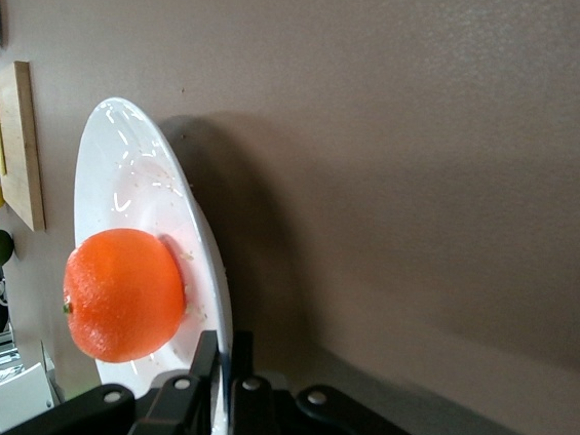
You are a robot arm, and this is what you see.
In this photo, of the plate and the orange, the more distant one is the plate.
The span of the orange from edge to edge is 60 mm.
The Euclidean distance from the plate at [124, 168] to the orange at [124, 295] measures 82 mm.
